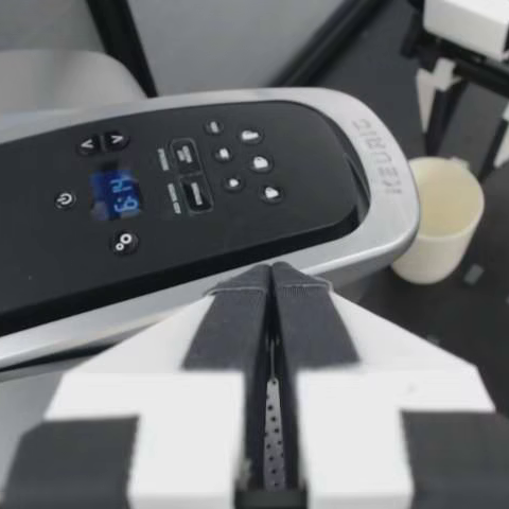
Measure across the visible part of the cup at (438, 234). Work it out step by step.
Actual span ≈ 10.5 cm
Edge pixels: (430, 284), (452, 159)
Span in the image = √((452 − 430)² + (284 − 159)²) = 127 px
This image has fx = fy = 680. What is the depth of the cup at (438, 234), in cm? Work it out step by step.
Distance = focal length × actual span ÷ span in the image = 680 × 10.5 ÷ 127 = 56.2 cm
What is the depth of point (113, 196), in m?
0.26
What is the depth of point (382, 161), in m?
0.29
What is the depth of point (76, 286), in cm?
23.9
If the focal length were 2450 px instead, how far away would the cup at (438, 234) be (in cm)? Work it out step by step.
Distance = focal length × actual span ÷ span in the image = 2450 × 10.5 ÷ 127 = 202.6 cm
